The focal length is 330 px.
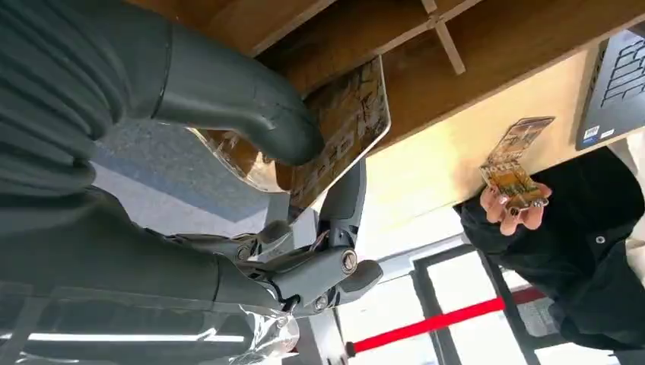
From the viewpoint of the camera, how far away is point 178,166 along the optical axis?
1.53 meters

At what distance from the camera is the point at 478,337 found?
3.04 m

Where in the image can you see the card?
(334, 136)

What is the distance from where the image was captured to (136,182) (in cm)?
158.5

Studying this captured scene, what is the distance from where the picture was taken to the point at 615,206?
2.027 feet

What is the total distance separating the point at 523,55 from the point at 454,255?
11.699 ft

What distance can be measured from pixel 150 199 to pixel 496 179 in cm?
171.1

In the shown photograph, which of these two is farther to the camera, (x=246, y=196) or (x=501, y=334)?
(x=501, y=334)

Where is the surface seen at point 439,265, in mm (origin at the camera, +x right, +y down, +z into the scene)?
(1233, 851, 3483)

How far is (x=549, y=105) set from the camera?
37.7 centimetres

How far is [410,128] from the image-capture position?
157mm

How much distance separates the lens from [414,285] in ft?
11.32

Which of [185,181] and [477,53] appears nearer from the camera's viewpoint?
[477,53]

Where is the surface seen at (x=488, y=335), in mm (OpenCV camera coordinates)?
(1525, 1390, 3004)

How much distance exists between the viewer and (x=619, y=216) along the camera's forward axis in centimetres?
61.3

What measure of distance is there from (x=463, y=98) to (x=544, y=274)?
2.265 feet

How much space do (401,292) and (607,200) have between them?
315.8 cm

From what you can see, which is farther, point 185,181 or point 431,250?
point 431,250
